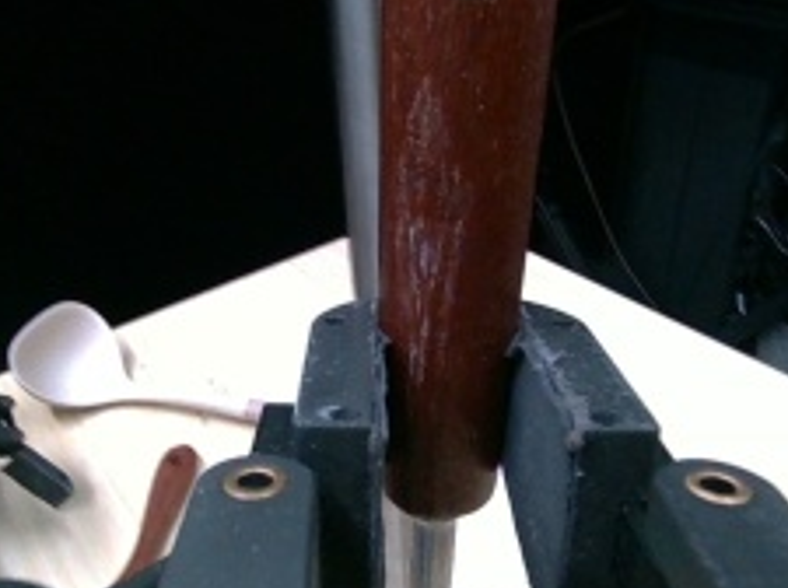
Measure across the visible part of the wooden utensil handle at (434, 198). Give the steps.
Actual span ≈ 1.6 cm
Opposite edges: (382, 197), (529, 202)
Span in the image = √((529 − 382)² + (202 − 197)²) = 147 px
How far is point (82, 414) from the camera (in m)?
0.535
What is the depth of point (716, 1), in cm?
113.1
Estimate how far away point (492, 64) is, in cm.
7.4
